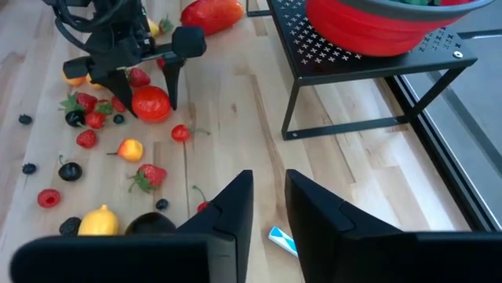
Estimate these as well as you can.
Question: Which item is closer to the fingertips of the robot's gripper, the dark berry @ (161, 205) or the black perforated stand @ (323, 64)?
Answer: The black perforated stand

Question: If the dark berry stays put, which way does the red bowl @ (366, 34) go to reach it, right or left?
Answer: Left

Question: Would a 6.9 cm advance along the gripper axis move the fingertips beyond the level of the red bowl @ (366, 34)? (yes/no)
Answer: No

